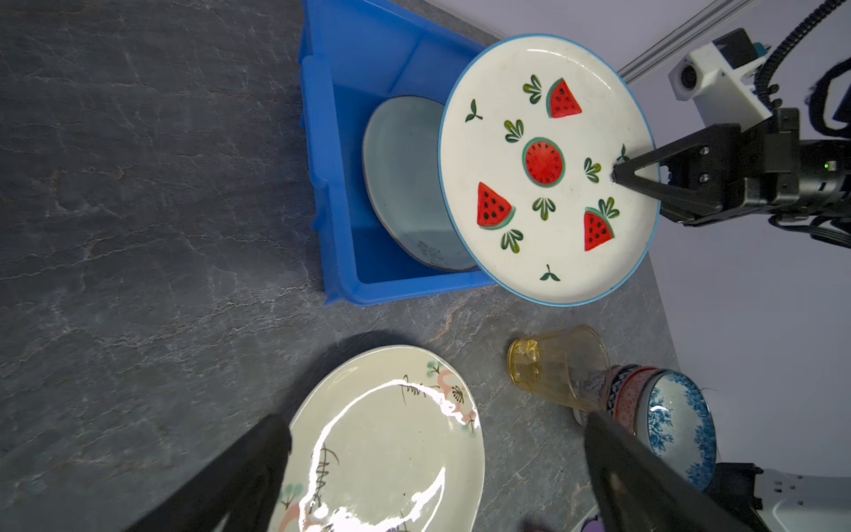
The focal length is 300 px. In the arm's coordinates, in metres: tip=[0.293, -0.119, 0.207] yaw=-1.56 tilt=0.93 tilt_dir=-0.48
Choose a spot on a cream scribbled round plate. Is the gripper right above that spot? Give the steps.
Cream scribbled round plate: pixel (385, 466)
Where the gripper would land: (307, 396)
Error right in the image ≈ 0.079 m
Error up in the image ≈ -0.059 m
Image right, in the arm's axes = (cos(yaw), sin(yaw)) = (cos(-1.56), sin(-1.56)) = (0.011, -1.000)
Image up, in the arm's axes = (-sin(yaw), cos(yaw)) = (1.000, 0.011)
Move = error right · image right + error up · image up = 0.079 · (0.011, -1.000) + (-0.059) · (1.000, 0.011) = (-0.058, -0.080) m
New position = tip + move = (0.293, -0.119) + (-0.058, -0.080) = (0.235, -0.199) m
Length of the move = √((-0.058)² + (-0.080)²) = 0.099 m
Lined up (within 0.02 m)? 0.099 ≥ 0.02, so no
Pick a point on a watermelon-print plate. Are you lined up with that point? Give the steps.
Watermelon-print plate: pixel (542, 123)
Where the gripper would land: (307, 396)
Error right in the image ≈ 0.135 m
Error up in the image ≈ 0.203 m
Image right, in the arm's axes = (cos(yaw), sin(yaw)) = (cos(-1.56), sin(-1.56)) = (0.011, -1.000)
Image up, in the arm's axes = (-sin(yaw), cos(yaw)) = (1.000, 0.011)
Move = error right · image right + error up · image up = 0.135 · (0.011, -1.000) + 0.203 · (1.000, 0.011) = (0.204, -0.133) m
New position = tip + move = (0.293, -0.119) + (0.204, -0.133) = (0.497, -0.252) m
Length of the move = √(0.204² + (-0.133)²) = 0.244 m
Lined up (within 0.02 m)? 0.244 ≥ 0.02, so no
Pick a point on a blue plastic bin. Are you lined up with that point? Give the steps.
Blue plastic bin: pixel (373, 54)
Where the gripper would land: (307, 396)
Error right in the image ≈ 0.017 m
Error up in the image ≈ 0.298 m
Image right, in the arm's axes = (cos(yaw), sin(yaw)) = (cos(-1.56), sin(-1.56)) = (0.011, -1.000)
Image up, in the arm's axes = (-sin(yaw), cos(yaw)) = (1.000, 0.011)
Move = error right · image right + error up · image up = 0.017 · (0.011, -1.000) + 0.298 · (1.000, 0.011) = (0.298, -0.014) m
New position = tip + move = (0.293, -0.119) + (0.298, -0.014) = (0.591, -0.133) m
Length of the move = √(0.298² + (-0.014)²) = 0.298 m
Lined up (within 0.02 m)? 0.298 ≥ 0.02, so no
